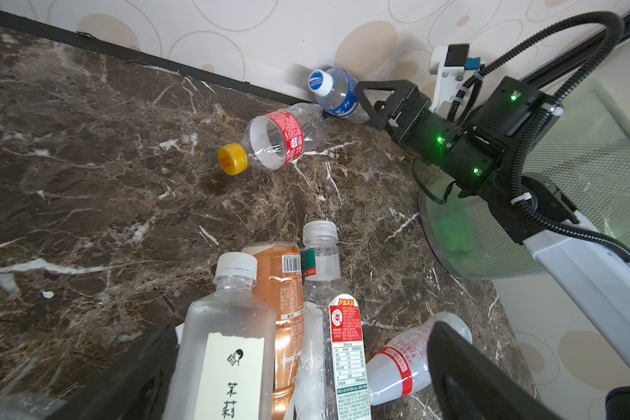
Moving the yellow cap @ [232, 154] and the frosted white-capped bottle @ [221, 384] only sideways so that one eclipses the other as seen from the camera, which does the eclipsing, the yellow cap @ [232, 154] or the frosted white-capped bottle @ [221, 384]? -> the frosted white-capped bottle
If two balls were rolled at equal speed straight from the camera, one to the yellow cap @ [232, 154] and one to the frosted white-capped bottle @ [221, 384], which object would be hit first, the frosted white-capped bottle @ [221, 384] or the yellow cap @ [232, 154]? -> the frosted white-capped bottle
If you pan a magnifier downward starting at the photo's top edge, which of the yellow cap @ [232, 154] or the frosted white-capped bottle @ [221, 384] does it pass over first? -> the yellow cap
